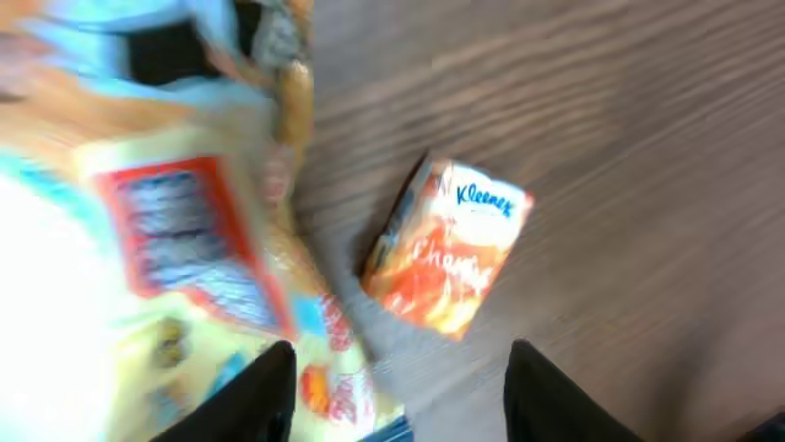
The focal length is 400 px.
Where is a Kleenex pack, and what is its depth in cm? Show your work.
Position in the image: (448, 246)
Opposite edges: (406, 320), (480, 171)
Span in pixels = √((480 - 406)² + (320 - 171)²) = 166 px
Actual span ≈ 7.3 cm
Distance = focal length × actual span / span in pixels = 400 × 7.3 / 166 = 17.6 cm
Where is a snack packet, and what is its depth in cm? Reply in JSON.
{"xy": [184, 257], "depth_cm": 11.4}
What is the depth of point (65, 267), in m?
0.127
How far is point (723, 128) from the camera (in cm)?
22.9
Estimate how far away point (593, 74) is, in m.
0.197
